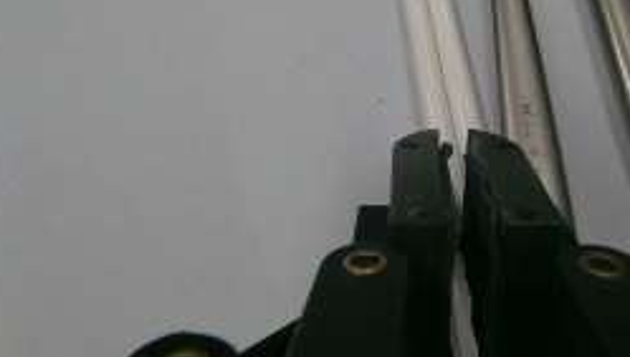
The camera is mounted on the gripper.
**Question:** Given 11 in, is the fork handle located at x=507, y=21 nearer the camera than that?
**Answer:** yep

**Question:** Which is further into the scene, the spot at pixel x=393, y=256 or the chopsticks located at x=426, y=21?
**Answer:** the chopsticks located at x=426, y=21

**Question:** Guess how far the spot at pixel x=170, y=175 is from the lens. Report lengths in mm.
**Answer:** 131 mm

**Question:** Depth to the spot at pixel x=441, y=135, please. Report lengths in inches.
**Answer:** 4.9 in

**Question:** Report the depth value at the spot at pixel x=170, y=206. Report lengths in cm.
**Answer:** 12.8 cm

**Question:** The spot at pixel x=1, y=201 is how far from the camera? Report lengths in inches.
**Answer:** 5.3 in

